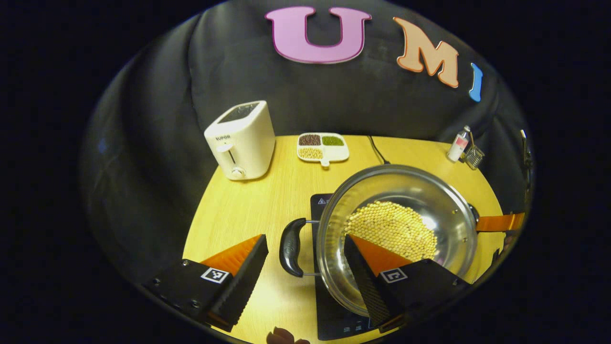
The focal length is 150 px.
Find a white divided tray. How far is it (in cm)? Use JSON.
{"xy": [322, 146], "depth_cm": 43.8}
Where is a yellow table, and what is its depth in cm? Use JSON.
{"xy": [238, 210], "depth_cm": 29.7}
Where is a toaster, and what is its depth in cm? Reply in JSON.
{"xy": [241, 141], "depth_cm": 27.1}
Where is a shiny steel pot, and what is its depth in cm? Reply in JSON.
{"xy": [398, 229], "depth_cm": 19.3}
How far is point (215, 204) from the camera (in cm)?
30.6
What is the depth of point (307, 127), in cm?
50.1
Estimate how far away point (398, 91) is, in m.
0.361
